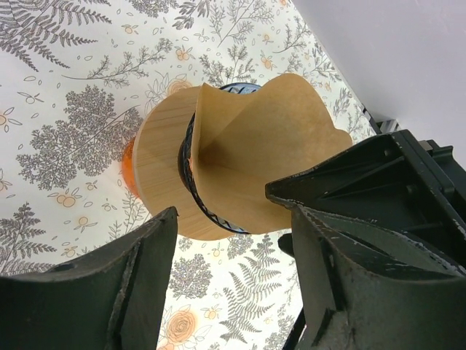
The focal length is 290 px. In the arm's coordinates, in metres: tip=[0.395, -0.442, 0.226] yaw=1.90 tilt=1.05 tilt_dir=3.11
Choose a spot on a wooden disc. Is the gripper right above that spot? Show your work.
Wooden disc: pixel (161, 135)
Spot straight below the gripper: (226, 212)
Error right in the image ≈ -0.019 m
Error up in the image ≈ 0.052 m
Image right, in the arm's axes = (cos(yaw), sin(yaw)) = (cos(1.90), sin(1.90)) = (-0.323, 0.946)
Image up, in the arm's axes = (-sin(yaw), cos(yaw)) = (-0.946, -0.323)
Move = error right × image right + error up × image up = -0.019 × (-0.323, 0.946) + 0.052 × (-0.946, -0.323) = (-0.043, -0.035) m
Target = tip + move = (0.395, -0.442) + (-0.043, -0.035) = (0.352, -0.477) m
Length of the move = √((-0.043)² + (-0.035)²) = 0.055 m
Lined up (within 0.02 m)? 0.055 ≥ 0.02, so no
